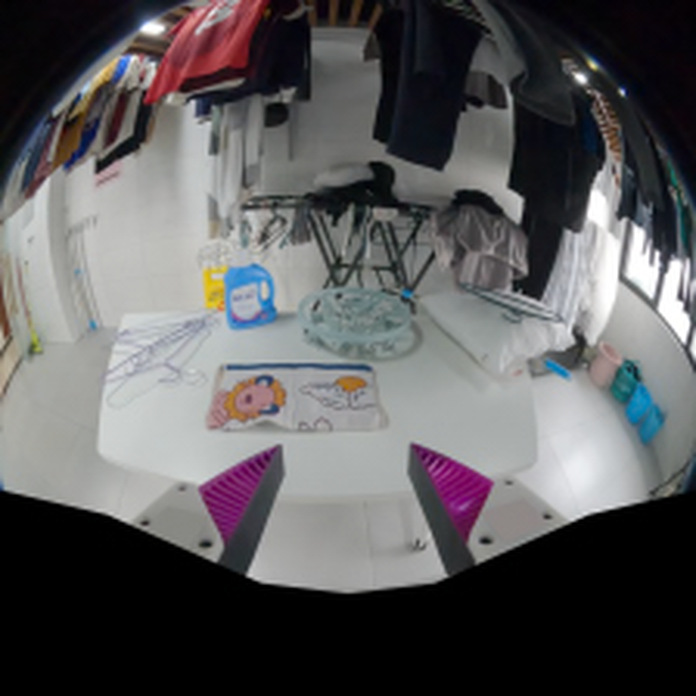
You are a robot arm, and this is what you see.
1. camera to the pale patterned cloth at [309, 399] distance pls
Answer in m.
0.538 m.
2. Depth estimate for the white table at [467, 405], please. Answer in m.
0.559 m.
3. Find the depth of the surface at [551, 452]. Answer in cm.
128.4 cm.
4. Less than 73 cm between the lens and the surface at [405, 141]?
Yep.
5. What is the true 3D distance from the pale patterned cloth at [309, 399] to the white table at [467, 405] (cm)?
34.7 cm.
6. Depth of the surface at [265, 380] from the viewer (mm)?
572 mm.
